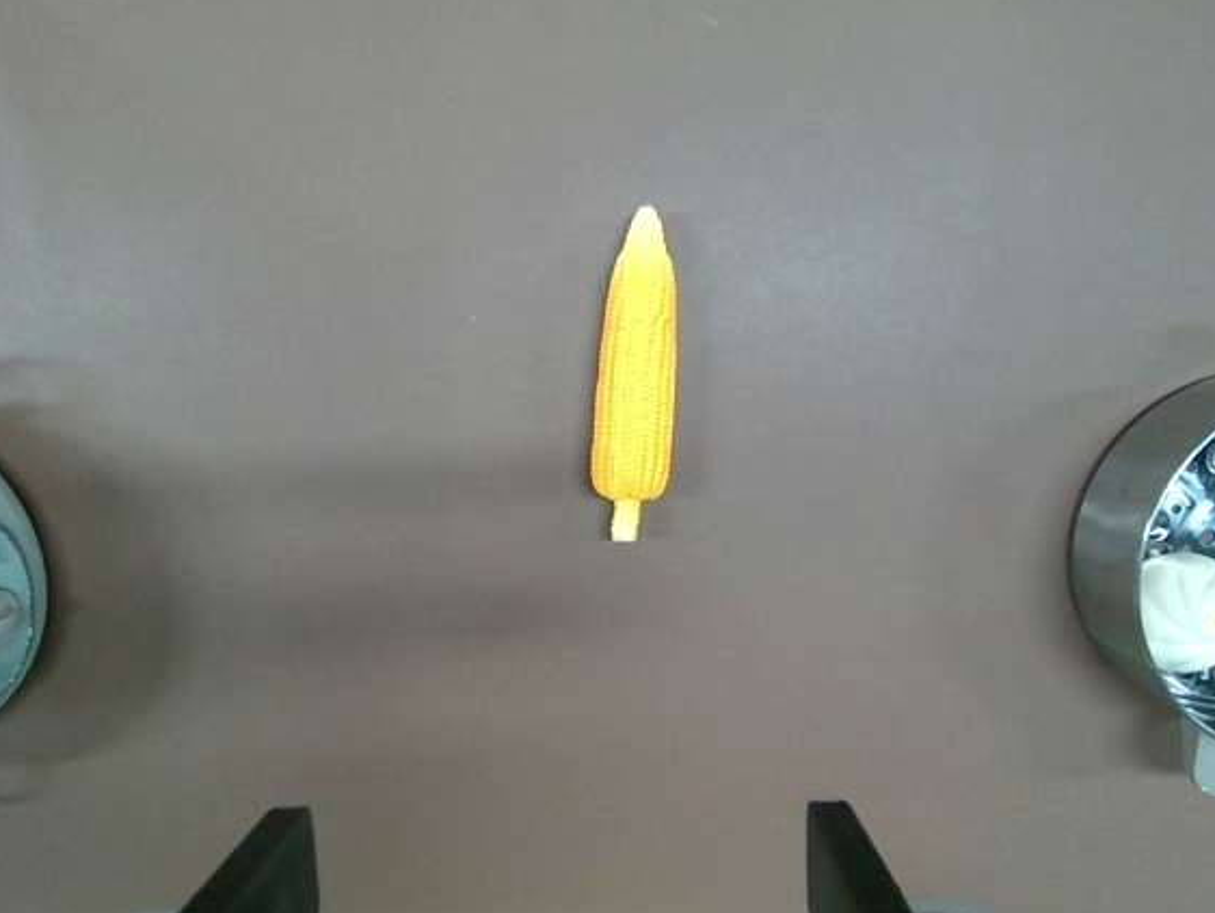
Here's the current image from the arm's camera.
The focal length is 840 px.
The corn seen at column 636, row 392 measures 4.6 centimetres across.
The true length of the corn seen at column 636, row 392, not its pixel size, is 20.8 centimetres.
